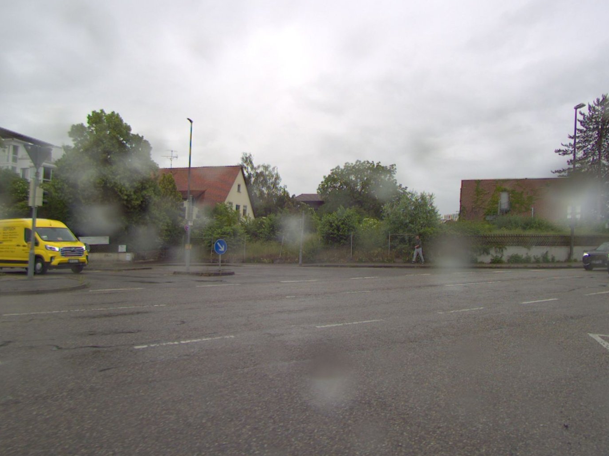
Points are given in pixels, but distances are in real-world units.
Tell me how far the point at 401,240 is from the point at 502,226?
314 inches

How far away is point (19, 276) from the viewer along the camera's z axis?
11.5m

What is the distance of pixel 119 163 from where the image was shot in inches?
1241

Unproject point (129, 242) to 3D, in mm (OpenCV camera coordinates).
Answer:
(-13638, 1111, 33308)

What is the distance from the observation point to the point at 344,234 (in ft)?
96.7

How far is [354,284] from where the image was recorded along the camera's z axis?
1264 cm

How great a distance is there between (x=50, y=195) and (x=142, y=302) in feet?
107

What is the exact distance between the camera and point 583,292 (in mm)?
11717

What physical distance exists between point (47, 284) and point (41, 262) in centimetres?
877

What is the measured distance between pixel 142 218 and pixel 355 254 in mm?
17571

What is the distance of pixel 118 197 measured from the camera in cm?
3195

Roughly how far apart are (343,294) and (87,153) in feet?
92.0

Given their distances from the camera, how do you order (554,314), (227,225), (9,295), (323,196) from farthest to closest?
1. (323,196)
2. (227,225)
3. (9,295)
4. (554,314)

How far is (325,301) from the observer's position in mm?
9346

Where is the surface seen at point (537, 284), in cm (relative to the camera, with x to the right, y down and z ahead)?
(695, 164, 1355)

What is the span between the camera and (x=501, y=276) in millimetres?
15755

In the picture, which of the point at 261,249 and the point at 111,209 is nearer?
the point at 261,249

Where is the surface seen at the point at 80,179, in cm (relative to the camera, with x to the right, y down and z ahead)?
(-1564, -323, 2977)

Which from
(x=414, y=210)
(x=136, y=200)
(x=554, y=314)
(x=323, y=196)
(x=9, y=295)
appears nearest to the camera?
(x=554, y=314)

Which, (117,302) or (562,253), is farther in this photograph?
(562,253)

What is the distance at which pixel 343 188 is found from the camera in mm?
73370

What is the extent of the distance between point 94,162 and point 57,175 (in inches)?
108

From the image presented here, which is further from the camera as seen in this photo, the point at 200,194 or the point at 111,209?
the point at 200,194
